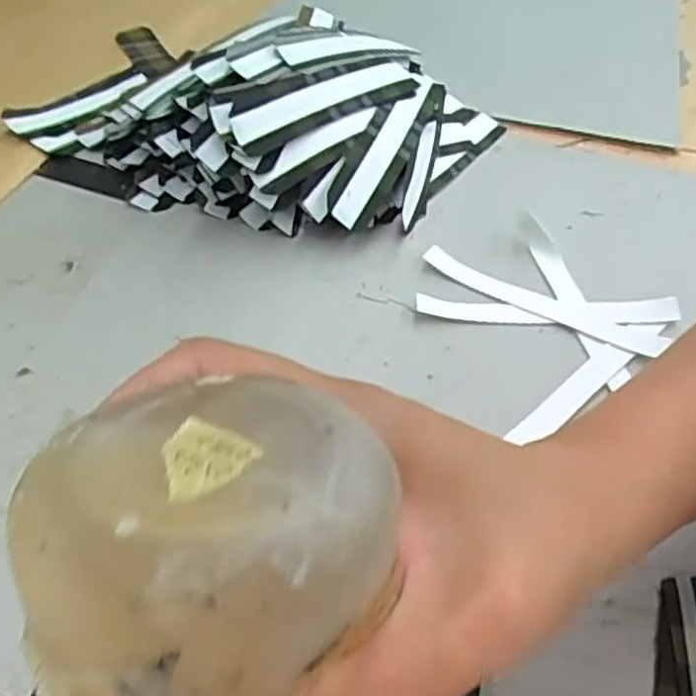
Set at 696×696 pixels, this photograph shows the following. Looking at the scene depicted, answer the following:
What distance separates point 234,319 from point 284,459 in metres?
0.264

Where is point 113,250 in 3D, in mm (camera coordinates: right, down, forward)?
(-136, -56, 420)

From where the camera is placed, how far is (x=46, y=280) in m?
0.401

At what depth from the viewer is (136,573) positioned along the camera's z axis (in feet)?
0.335

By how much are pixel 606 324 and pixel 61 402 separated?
27.8 centimetres

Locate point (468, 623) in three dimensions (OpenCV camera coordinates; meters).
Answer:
(0.023, 0.053, 0.141)

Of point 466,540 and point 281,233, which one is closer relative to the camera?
point 466,540

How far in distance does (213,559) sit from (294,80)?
0.364 metres

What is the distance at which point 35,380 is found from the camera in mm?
347

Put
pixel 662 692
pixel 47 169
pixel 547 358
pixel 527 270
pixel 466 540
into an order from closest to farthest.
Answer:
pixel 466 540, pixel 662 692, pixel 547 358, pixel 527 270, pixel 47 169

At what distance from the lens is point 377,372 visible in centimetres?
36.7

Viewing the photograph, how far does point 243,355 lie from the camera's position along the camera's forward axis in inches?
6.51

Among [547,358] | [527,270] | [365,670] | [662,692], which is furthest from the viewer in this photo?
[527,270]

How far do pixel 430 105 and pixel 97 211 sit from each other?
219mm

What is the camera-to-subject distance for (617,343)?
381 millimetres

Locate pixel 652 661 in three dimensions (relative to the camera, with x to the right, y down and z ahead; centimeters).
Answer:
(11.2, 11.5, 26.7)

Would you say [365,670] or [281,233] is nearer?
[365,670]

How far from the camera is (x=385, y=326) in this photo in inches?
15.12

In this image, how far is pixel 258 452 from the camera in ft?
0.422

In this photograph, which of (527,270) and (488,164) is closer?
(527,270)

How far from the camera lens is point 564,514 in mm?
171

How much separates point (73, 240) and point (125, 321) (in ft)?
0.259

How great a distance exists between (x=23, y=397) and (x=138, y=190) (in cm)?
17.0
